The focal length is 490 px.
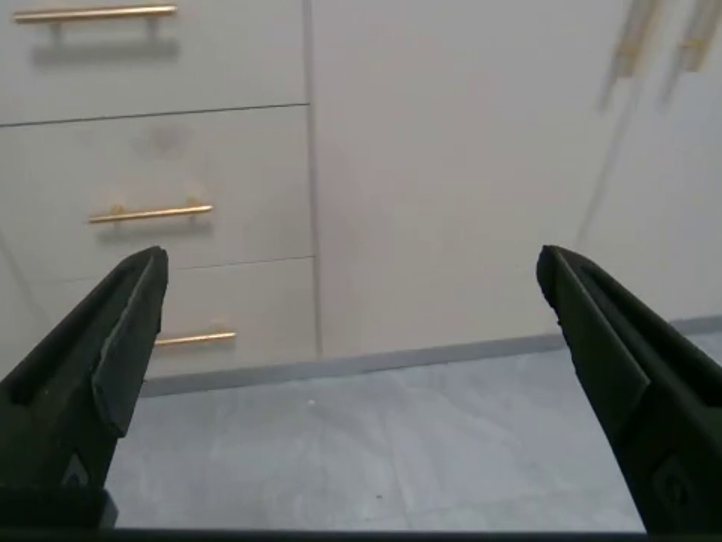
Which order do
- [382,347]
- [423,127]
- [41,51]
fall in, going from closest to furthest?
[41,51] < [423,127] < [382,347]

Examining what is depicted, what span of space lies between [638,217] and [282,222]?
1.954 feet

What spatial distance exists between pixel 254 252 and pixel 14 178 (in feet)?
1.044

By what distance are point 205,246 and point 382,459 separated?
45.6 cm

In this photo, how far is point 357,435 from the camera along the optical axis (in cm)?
84.7

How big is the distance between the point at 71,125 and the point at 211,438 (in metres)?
0.544

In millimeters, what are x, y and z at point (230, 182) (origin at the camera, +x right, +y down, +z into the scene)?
(-172, -116, 635)

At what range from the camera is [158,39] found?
507mm

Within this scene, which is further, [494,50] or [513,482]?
[513,482]

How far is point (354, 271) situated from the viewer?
784mm

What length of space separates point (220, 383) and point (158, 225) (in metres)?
0.376

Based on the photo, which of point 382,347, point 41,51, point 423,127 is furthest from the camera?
point 382,347

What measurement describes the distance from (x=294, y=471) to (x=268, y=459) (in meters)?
0.047

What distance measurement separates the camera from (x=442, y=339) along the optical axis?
0.949 meters

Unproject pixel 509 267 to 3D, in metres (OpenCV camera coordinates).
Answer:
(0.251, -0.006, 0.864)

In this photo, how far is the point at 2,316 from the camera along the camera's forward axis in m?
0.688

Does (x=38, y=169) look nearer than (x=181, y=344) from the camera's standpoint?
Yes

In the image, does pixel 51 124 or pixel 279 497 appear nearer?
pixel 51 124

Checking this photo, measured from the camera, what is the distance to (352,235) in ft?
2.413

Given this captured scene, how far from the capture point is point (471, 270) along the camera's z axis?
0.846 meters

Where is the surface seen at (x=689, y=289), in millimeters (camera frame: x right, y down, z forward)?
(642, 37, 1016)

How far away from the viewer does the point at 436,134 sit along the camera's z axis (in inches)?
26.02

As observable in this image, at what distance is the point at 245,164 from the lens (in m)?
0.622
